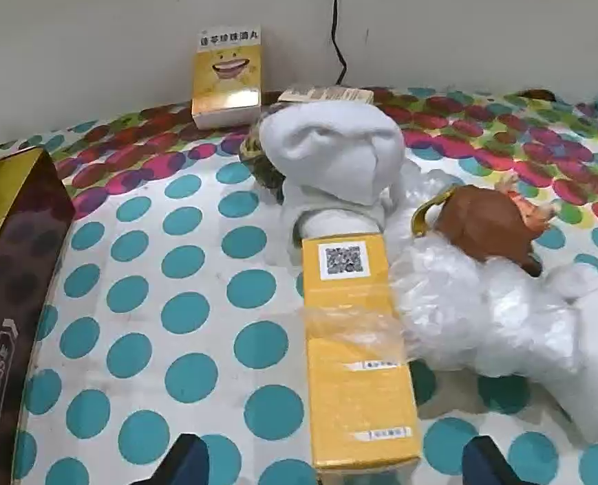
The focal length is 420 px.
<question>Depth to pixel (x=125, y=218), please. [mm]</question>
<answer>around 251mm</answer>
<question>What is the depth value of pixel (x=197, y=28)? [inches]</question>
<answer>around 12.4in</answer>
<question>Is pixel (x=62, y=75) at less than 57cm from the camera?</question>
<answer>yes</answer>
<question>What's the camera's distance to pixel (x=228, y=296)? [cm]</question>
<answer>around 20.2cm</answer>
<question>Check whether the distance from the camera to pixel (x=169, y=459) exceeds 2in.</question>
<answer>yes</answer>
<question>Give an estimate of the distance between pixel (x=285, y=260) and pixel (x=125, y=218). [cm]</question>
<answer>around 11.2cm</answer>
